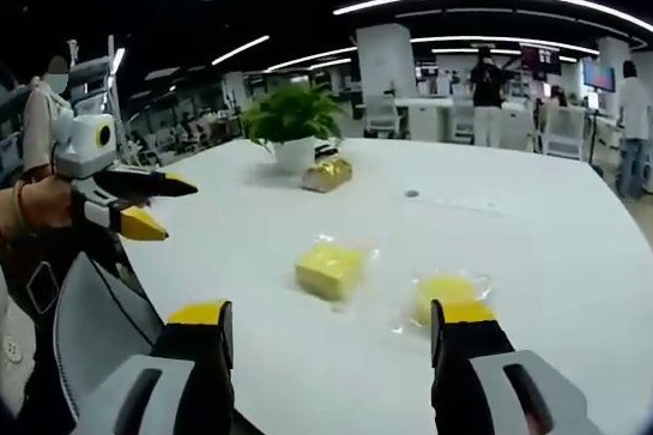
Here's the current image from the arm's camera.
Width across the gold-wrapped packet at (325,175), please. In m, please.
Approximately 0.088 metres.

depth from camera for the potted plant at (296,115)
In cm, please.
The depth is 81.5 centimetres.

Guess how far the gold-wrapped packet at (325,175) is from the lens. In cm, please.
That's 72.5 centimetres.

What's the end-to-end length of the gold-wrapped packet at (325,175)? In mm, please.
About 163 millimetres, I think.

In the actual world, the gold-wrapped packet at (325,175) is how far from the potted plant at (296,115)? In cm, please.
I get 24.8 centimetres.

